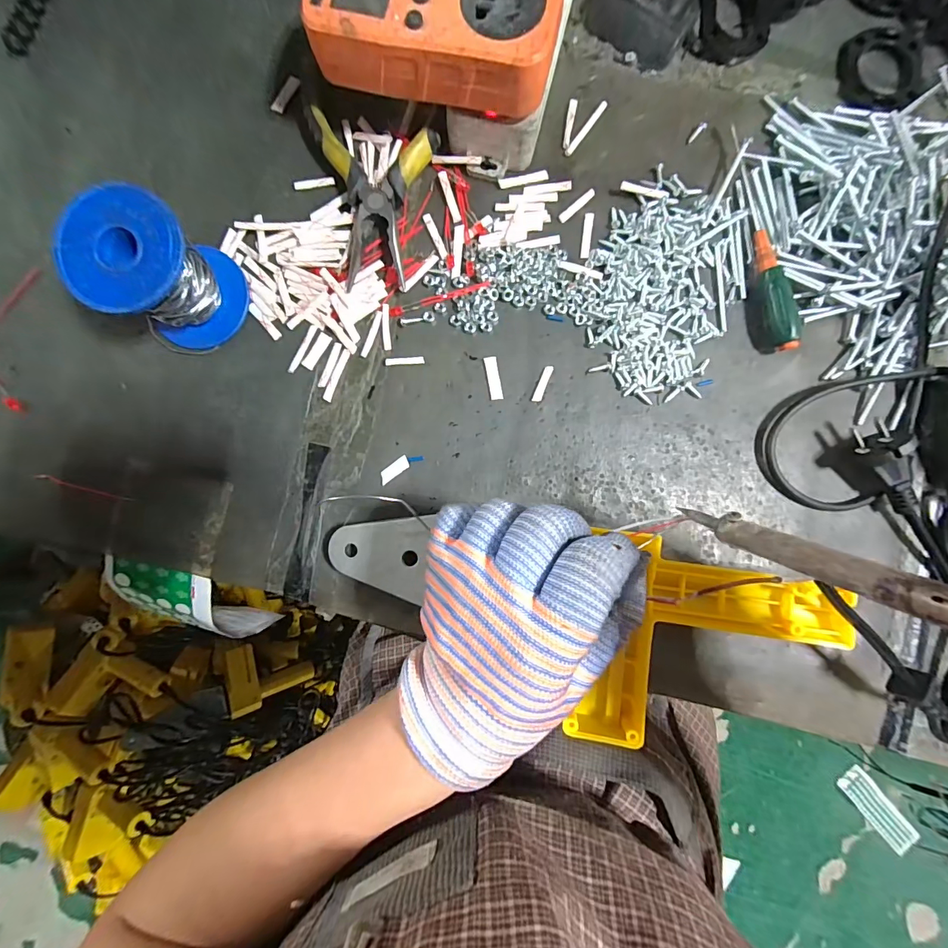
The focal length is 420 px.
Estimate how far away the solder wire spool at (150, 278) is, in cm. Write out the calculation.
Opposite edges: (57, 222), (248, 312)
Actual size ~ 12.0 cm
Size in pixels = sqrt((248 - 57)**2 + (312 - 222)**2) = 211 px
Distance from the camera = focal length * actual size / size in pixels = 420 * 12.0 / 211 = 23.9 cm
